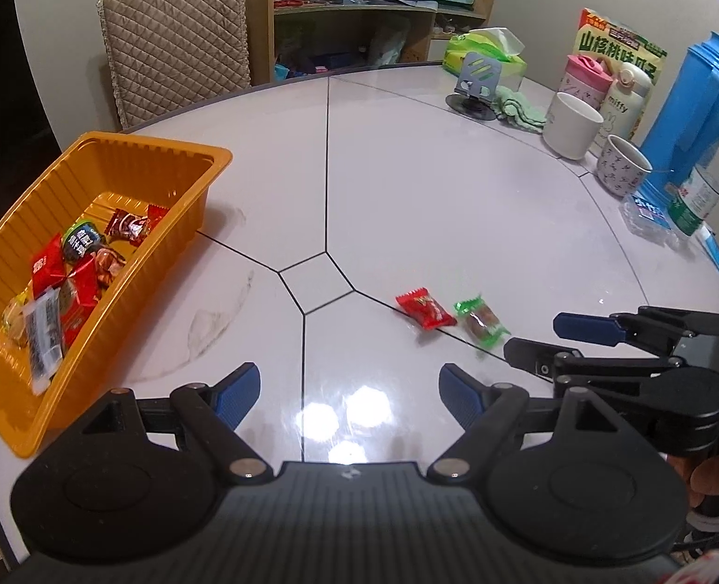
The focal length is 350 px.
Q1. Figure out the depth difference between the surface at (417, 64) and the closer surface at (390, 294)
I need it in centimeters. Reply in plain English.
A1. Around 31.1 centimeters deeper.

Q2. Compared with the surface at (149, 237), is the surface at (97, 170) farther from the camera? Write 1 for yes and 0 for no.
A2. 1

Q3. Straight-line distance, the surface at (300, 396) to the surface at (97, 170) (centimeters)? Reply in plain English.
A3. They're about 32.7 centimeters apart.

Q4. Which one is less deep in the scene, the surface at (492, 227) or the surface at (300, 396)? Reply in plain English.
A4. The nearer one is the surface at (300, 396).

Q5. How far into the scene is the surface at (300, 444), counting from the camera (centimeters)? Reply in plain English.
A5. I'd say 20.5 centimeters.

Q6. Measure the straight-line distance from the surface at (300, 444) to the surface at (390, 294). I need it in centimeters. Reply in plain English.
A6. Best guess: 13.4 centimeters.

